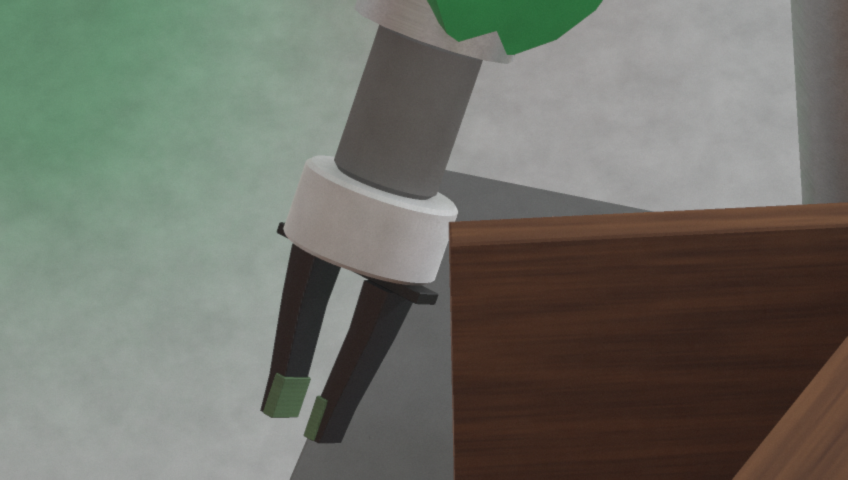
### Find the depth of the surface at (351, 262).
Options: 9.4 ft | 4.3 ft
4.3 ft

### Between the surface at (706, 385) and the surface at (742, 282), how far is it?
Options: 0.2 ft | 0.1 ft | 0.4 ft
0.2 ft

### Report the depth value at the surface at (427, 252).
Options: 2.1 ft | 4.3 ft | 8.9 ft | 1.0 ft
4.3 ft

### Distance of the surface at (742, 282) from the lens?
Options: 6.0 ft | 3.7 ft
3.7 ft

